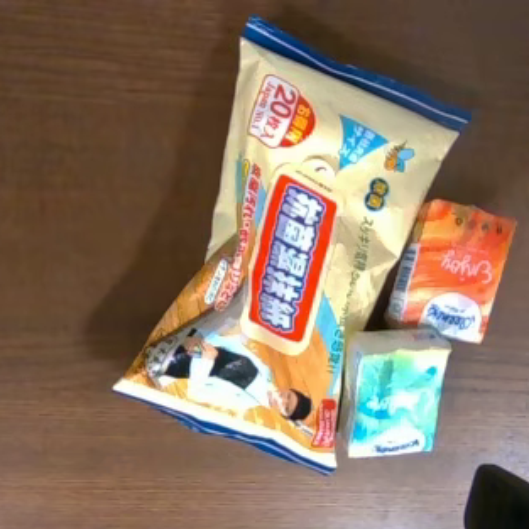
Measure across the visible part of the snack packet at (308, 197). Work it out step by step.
Real span ≈ 21.6 cm
Opposite edges: (219, 433), (357, 70)
Apparent span = √((357 - 219)² + (433 - 70)²) = 388 px
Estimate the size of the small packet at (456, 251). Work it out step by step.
Real span ≈ 7.2 cm
Opposite edges: (434, 327), (469, 207)
Apparent span = √((469 - 434)² + (327 - 207)²) = 125 px
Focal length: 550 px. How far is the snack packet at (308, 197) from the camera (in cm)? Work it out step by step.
Depth = focal length × real span / apparent span = 550 × 21.6 / 388 = 30.6 cm
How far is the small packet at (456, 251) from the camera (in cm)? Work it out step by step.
Depth = focal length × real span / apparent span = 550 × 7.2 / 125 = 31.7 cm
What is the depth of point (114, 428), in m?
0.335
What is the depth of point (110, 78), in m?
0.316
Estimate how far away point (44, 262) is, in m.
0.323
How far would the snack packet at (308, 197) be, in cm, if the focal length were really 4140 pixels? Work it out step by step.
Depth = focal length × real span / apparent span = 4140 × 21.6 / 388 = 230.5 cm
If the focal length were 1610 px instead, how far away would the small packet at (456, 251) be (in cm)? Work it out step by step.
Depth = focal length × real span / apparent span = 1610 × 7.2 / 125 = 92.7 cm
